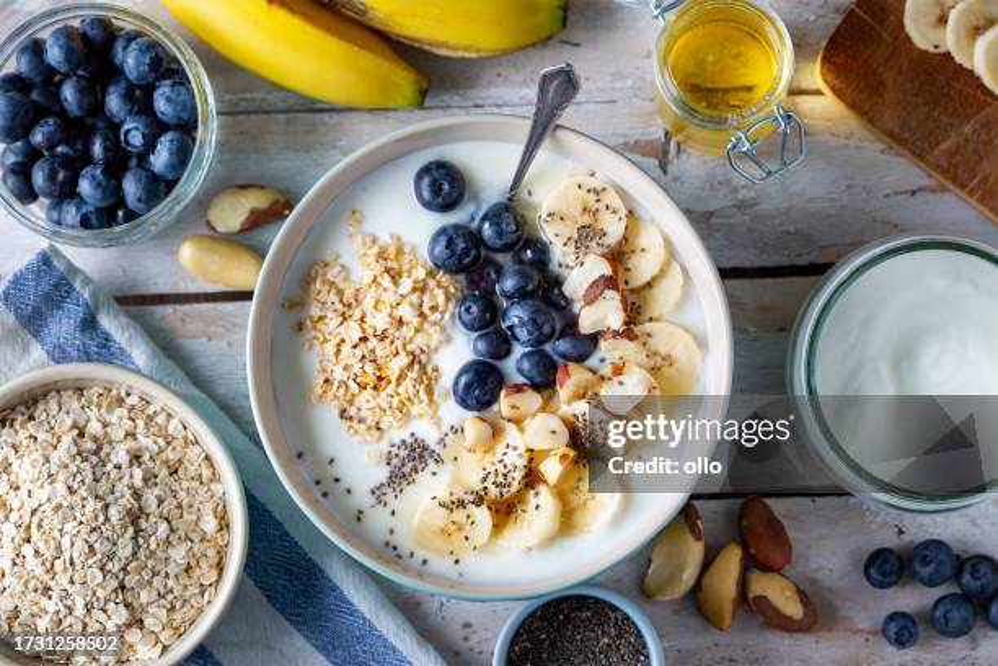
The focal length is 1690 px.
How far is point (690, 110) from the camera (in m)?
0.62
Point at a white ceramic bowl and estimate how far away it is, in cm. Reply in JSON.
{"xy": [292, 397], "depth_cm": 63.9}
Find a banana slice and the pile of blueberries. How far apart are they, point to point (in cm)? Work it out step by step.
Banana slice: pixel (582, 217), depth ≈ 62.5 cm
Pile of blueberries: pixel (499, 291), depth ≈ 62.8 cm
Difference across the image ≈ 4.1 cm
Depth difference = 62.8 - 62.5 = 0.3 cm
Total distance = sqrt(difference across the image^2 + depth difference^2) = sqrt(4.1^2 + 0.3^2) = 4.1 cm
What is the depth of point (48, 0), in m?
0.67
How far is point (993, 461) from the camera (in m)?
0.62
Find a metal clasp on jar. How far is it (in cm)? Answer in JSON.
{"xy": [750, 142], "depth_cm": 62.0}
